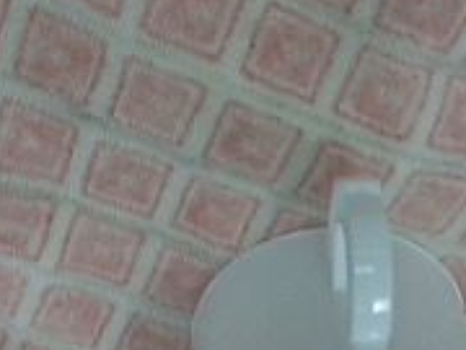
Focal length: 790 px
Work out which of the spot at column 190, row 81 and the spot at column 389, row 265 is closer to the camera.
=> The spot at column 389, row 265
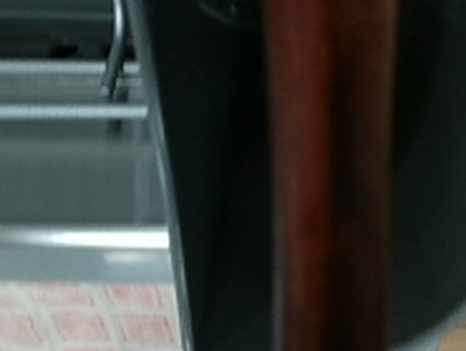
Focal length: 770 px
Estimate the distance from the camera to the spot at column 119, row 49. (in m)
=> 0.221 m
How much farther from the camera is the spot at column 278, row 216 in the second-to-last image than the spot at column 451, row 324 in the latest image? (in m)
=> 0.053 m
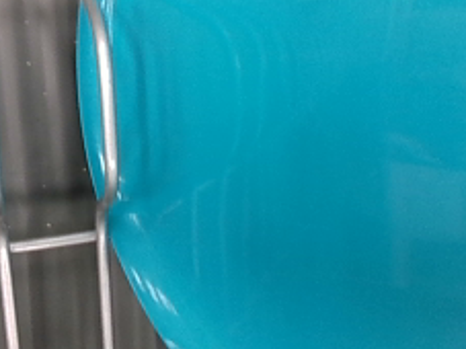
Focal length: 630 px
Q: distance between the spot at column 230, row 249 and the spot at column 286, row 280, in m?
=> 0.020 m
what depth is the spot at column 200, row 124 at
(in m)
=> 0.194 m
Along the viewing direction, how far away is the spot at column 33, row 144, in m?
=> 0.214 m
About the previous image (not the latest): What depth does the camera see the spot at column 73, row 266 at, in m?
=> 0.195 m
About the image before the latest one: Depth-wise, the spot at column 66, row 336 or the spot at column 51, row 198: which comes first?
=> The spot at column 51, row 198
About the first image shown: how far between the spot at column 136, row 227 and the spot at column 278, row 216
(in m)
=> 0.035 m
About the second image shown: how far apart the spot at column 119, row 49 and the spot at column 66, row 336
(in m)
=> 0.105 m
